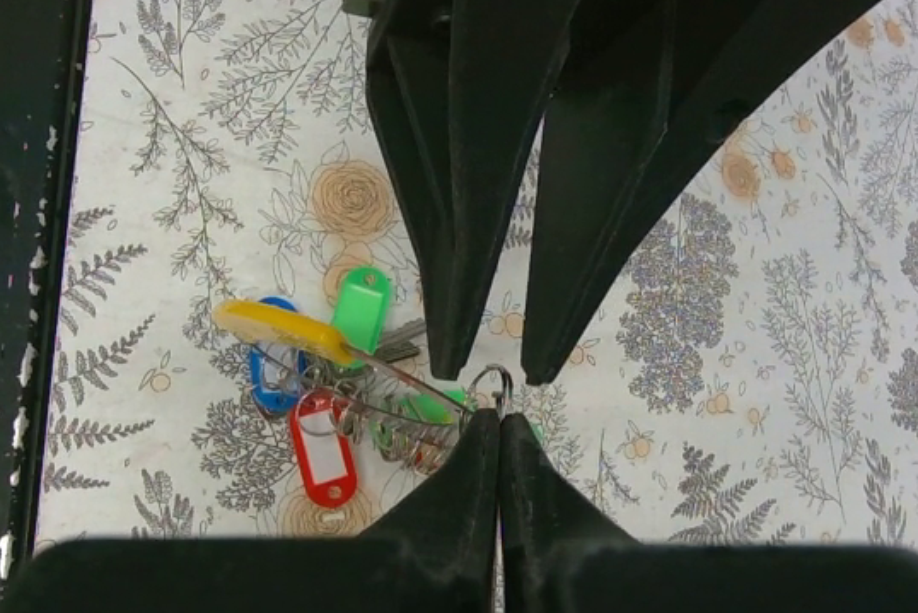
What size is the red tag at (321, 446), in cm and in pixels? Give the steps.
Actual size ~ 4.9 cm
Endpoints: (309, 395), (337, 506)
Size in pixels = sqrt((337 - 309)**2 + (506 - 395)**2) = 114 px
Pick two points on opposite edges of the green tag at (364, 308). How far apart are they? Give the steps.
Actual size ~ 2.1 cm
Endpoints: (338, 300), (384, 314)
Size in pixels = sqrt((384 - 338)**2 + (314 - 300)**2) = 48 px
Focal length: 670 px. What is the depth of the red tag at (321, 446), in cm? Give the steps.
Distance from the camera = focal length * actual size / size in pixels = 670 * 4.9 / 114 = 28.8 cm
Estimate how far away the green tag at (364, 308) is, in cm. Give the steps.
Distance from the camera = focal length * actual size / size in pixels = 670 * 2.1 / 48 = 29.3 cm
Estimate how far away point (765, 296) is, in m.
0.402
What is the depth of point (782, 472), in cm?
38.8
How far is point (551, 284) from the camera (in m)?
0.165
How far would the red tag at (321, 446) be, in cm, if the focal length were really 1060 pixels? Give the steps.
Distance from the camera = focal length * actual size / size in pixels = 1060 * 4.9 / 114 = 45.6 cm
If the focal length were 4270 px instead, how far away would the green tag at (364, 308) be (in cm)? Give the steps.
Distance from the camera = focal length * actual size / size in pixels = 4270 * 2.1 / 48 = 186.8 cm
